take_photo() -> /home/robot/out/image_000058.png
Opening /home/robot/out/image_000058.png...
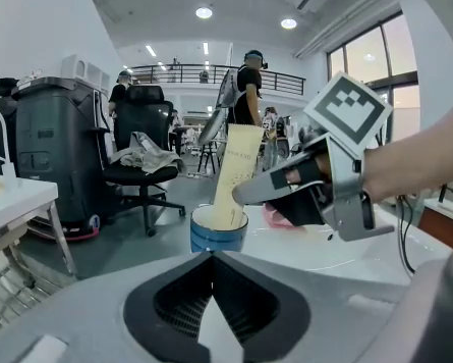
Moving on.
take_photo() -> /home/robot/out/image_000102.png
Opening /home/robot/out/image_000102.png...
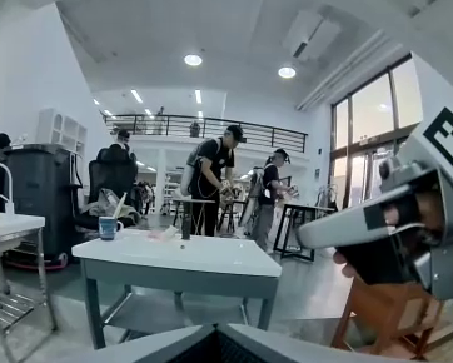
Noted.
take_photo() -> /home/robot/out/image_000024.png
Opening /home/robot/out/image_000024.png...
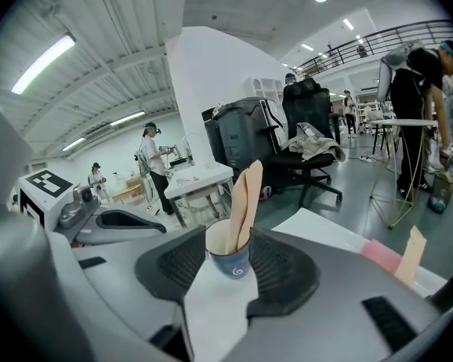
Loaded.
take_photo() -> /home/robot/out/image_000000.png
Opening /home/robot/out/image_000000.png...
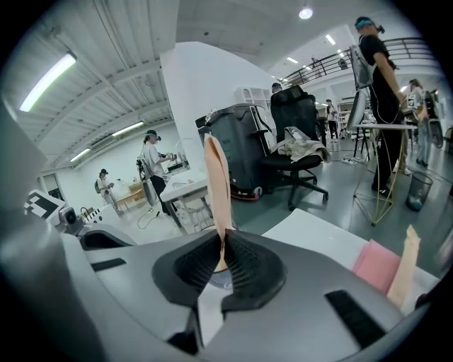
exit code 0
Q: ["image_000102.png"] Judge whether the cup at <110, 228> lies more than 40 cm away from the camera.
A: yes
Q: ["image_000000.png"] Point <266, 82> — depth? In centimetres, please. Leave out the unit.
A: 242.8
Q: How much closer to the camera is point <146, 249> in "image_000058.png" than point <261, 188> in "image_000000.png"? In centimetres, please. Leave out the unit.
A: 36.2
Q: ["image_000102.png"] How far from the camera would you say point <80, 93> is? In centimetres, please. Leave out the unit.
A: 314.8
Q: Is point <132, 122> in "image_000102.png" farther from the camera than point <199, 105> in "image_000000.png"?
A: yes
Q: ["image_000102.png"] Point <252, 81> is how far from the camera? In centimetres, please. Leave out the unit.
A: 669.1
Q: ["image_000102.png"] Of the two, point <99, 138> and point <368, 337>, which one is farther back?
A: point <99, 138>
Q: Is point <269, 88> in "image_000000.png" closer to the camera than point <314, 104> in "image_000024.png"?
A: no
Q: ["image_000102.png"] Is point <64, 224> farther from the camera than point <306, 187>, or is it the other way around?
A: point <306, 187>
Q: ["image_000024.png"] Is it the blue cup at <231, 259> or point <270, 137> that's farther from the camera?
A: point <270, 137>
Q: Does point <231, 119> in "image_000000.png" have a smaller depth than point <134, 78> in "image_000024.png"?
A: yes
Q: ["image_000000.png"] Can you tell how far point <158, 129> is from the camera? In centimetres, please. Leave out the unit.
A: 354.5
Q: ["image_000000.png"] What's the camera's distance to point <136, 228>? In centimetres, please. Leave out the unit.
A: 176.7
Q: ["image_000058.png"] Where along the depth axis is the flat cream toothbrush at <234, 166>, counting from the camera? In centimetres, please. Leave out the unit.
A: 20.3
